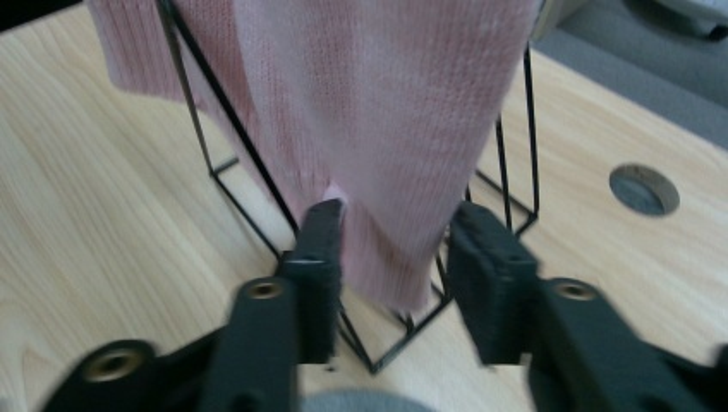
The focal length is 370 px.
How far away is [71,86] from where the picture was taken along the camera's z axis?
347mm

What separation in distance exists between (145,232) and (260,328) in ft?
0.814

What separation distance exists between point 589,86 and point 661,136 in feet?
0.242

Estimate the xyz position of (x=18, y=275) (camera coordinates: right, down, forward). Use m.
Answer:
(-0.231, 0.047, 0.248)

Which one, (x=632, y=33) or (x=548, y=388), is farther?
(x=632, y=33)

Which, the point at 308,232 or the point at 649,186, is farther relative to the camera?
the point at 649,186

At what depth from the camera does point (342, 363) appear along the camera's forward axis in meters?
0.218

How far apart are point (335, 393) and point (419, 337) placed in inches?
2.31

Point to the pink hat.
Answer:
[370,103]

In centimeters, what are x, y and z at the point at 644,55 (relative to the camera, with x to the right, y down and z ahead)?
(96.8, -51.6, 127.3)

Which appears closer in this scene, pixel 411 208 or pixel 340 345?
pixel 411 208

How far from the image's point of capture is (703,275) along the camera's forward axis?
24.6 centimetres

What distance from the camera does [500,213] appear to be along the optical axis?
271 mm

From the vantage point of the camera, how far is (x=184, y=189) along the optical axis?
28.4 centimetres

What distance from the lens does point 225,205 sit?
10.87 inches

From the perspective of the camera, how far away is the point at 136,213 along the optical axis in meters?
0.272

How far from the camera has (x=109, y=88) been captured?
0.345 meters

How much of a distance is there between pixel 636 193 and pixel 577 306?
0.277 meters
